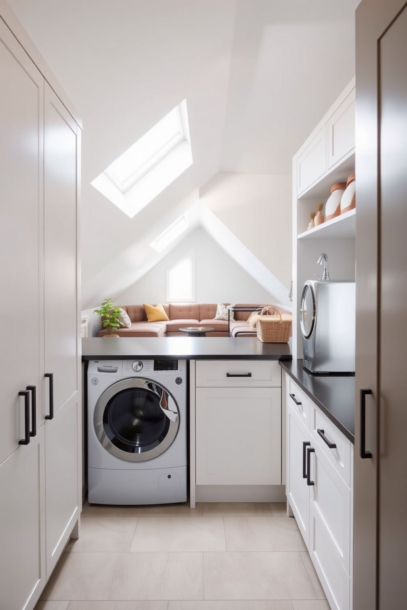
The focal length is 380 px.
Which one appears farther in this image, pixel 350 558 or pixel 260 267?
pixel 260 267

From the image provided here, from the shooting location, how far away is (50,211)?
1397 millimetres

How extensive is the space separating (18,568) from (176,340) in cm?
180

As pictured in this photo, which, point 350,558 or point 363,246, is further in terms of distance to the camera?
point 350,558

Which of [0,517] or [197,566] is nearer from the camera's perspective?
[0,517]

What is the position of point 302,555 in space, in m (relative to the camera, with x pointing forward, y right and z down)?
(1.78, 0.46, 1.17)

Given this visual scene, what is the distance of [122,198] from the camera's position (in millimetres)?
3668

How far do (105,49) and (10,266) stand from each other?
4.02ft

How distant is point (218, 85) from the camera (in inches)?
106

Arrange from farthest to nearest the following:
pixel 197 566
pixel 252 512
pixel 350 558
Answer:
pixel 252 512 > pixel 197 566 > pixel 350 558

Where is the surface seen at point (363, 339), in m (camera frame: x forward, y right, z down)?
(0.92, 0.39, 0.08)

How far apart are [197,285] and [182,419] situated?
6.30 meters

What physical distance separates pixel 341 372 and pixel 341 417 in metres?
0.62

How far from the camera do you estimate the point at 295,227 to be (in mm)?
2254

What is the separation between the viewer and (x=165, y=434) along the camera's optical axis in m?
2.18

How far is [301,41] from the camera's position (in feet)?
6.99

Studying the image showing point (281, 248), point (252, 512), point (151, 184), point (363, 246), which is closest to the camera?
point (363, 246)

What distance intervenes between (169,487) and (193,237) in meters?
6.71

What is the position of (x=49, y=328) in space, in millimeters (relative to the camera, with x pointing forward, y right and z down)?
(1392, -561, 86)

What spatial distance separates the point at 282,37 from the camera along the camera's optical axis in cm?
211

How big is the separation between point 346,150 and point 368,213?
79cm

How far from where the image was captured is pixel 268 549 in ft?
5.98

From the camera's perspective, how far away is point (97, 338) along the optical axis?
2949 millimetres
